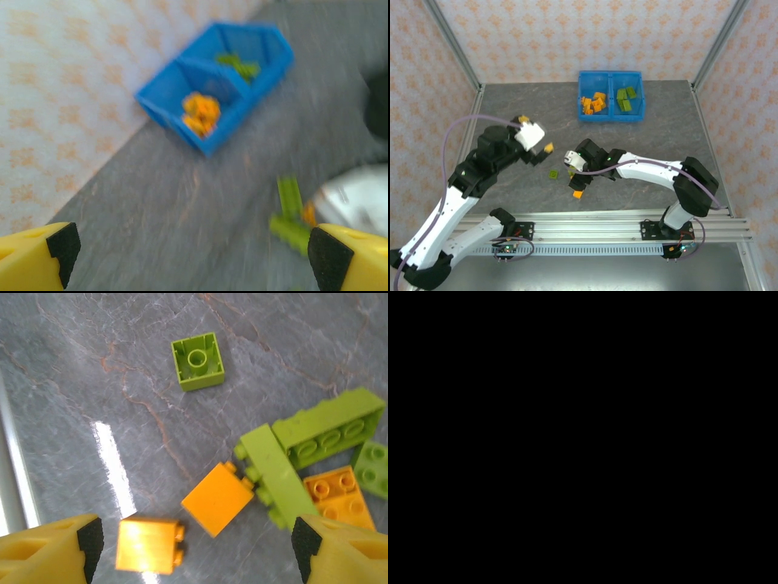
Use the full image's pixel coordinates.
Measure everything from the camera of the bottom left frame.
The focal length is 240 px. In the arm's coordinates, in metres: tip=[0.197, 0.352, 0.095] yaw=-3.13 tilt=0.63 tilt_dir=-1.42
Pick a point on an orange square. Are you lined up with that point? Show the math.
Orange square: at (336, 496)
Spot straight below the gripper: (206, 506)
Gap right in the picture ~ 0.081 m
Gap up in the picture ~ 0.007 m
Picture right, in the arm's axes = (cos(yaw), sin(yaw)) = (cos(-3.13), sin(-3.13)) = (-1.000, -0.012)
Picture up, in the arm's axes = (-sin(yaw), cos(yaw)) = (0.012, -1.000)
Move = gap right * picture right + gap up * picture up = 0.081 * (-1.000, -0.012) + 0.007 * (0.012, -1.000) = (-0.081, -0.008) m
Target = tip + move = (0.197, 0.352) + (-0.081, -0.008) = (0.116, 0.344) m
Length of the move = sqrt((-0.081)**2 + (-0.008)**2) = 0.081 m
Lined up (within 0.02 m)? 0.081 >= 0.02, so no
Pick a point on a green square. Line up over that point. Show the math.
Green square: at (198, 360)
Spot straight below the gripper: (206, 506)
Gap right in the picture ~ -0.005 m
Gap up in the picture ~ 0.102 m
Picture right, in the arm's axes = (cos(yaw), sin(yaw)) = (cos(-3.13), sin(-3.13)) = (-1.000, -0.012)
Picture up, in the arm's axes = (-sin(yaw), cos(yaw)) = (0.012, -1.000)
Move = gap right * picture right + gap up * picture up = -0.005 * (-1.000, -0.012) + 0.102 * (0.012, -1.000) = (0.006, -0.102) m
Target = tip + move = (0.197, 0.352) + (0.006, -0.102) = (0.203, 0.250) m
Length of the move = sqrt(0.006**2 + (-0.102)**2) = 0.102 m
Already lined up (within 0.02 m)? 0.102 >= 0.02, so no
